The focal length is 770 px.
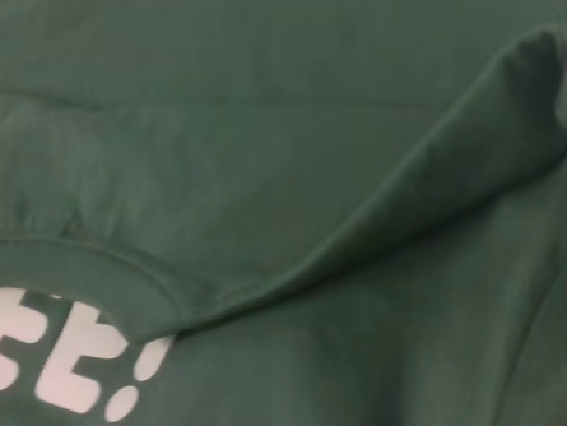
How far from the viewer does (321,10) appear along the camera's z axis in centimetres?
30.5

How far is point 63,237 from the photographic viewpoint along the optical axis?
306mm

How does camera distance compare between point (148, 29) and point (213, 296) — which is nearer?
point (213, 296)

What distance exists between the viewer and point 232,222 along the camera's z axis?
275 millimetres

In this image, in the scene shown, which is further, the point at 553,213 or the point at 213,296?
the point at 213,296

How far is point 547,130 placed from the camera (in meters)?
0.221

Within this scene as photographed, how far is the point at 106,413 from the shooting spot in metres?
0.259

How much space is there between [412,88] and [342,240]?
0.067 meters

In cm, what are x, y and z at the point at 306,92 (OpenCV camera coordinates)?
(0.9, -4.5, 28.9)

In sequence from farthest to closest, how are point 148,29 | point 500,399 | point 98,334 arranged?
point 148,29 > point 98,334 > point 500,399

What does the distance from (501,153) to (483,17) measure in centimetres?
7.0

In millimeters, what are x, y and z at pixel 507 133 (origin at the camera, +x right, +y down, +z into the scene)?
(63, -23, 221)

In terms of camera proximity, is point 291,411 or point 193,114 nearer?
point 291,411

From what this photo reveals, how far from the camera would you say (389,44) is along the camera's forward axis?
283 millimetres

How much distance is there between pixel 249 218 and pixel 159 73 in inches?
3.60

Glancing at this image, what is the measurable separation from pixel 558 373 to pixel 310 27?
6.49 inches

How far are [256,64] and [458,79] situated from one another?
0.083 metres

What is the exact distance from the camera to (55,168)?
326 millimetres

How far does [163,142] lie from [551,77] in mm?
153

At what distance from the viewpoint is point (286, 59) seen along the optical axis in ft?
0.987

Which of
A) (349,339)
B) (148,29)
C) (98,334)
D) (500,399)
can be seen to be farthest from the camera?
(148,29)

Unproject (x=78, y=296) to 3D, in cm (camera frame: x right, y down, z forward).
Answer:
(-7.7, 3.1, 28.8)

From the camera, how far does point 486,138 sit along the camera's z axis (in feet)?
0.727
